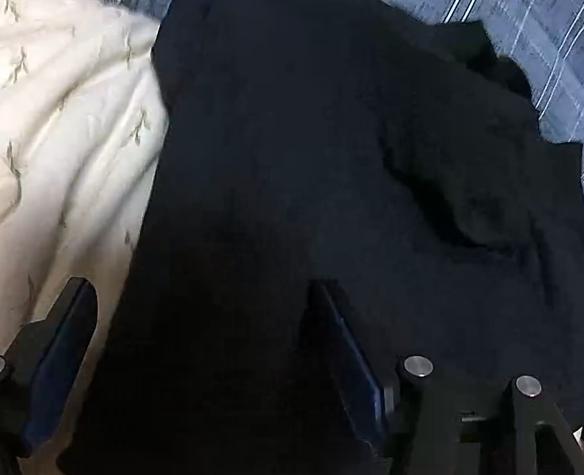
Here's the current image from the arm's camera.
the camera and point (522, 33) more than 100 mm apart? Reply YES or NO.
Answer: YES
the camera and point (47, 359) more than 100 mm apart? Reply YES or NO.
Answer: NO
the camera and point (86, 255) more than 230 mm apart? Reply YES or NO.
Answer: NO
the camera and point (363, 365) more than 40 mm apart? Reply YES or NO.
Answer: YES
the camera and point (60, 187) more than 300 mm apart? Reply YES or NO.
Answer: NO
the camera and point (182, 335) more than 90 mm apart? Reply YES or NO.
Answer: YES
